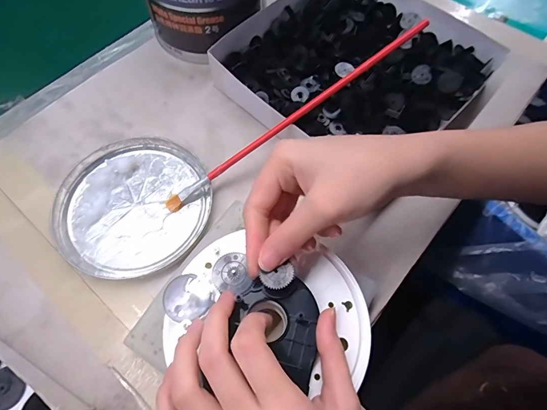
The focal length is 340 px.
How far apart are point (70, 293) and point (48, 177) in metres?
0.11

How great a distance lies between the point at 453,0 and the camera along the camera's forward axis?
40.8 centimetres

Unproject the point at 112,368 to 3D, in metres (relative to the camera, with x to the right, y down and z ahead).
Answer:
(-0.112, 0.114, 0.234)

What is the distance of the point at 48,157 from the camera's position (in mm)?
306

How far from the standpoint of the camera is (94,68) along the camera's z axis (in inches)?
14.16

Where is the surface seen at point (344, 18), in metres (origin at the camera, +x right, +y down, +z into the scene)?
(0.073, -0.193, 0.350)

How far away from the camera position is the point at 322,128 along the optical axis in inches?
12.57

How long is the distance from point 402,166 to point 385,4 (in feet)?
0.94

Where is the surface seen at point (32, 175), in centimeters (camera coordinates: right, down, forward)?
(-21.7, -2.6, 29.8)

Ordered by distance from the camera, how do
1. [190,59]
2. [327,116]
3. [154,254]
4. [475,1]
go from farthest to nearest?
[475,1]
[190,59]
[327,116]
[154,254]

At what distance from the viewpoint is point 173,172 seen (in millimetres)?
303

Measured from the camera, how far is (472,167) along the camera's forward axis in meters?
0.21

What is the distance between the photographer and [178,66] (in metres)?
0.36

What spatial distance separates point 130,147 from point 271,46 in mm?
175

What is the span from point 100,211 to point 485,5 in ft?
1.59

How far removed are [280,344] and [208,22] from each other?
0.956 ft

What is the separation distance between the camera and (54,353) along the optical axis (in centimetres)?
23.5

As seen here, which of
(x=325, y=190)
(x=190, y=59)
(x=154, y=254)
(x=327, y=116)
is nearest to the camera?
(x=325, y=190)

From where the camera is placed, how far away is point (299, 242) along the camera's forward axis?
0.19 meters

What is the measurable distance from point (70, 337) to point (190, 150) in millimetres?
179

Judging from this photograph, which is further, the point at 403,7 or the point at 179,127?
the point at 403,7

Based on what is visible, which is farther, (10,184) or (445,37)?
(445,37)
